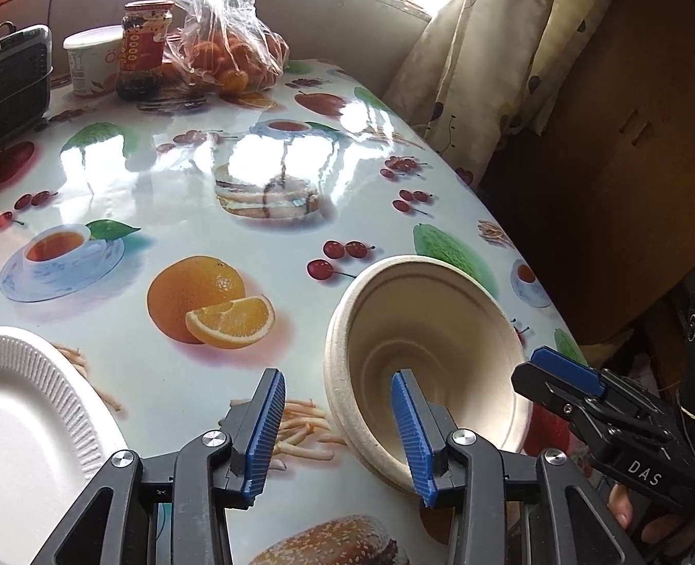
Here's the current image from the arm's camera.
Q1. distance from camera to the point at (417, 367)? (Unit: centimeters) Round it. Say it as you would aloud.
A1. nineteen centimetres

Q2. Does the camera see the fruit-print table at (245, 178) at a greater distance than the point at (407, 406)? Reply YES or NO.
A2. YES

Q3. depth check: the point at (424, 231) vs the point at (132, 449), which is farther
A3. the point at (424, 231)

Q4. I'd like the distance from the camera to the point at (575, 420). (Unit: centimeters) Round it. Say it as you would aloud.
A4. twelve centimetres

Q5. Estimate the camera's range to the point at (289, 449). (Unit: centimeters) Round it. Say it as you would aloud.
A5. fifteen centimetres

Q6. Say the depth of the point at (178, 248). (Unit: centimeters) Round it. Say it as you would aloud.
A6. twenty centimetres

Q7. How far is the fruit-print table at (245, 178) located from the point at (178, 248)? (Unit: centimeters) Round it. Say it as you would aloud.
A7. ten centimetres

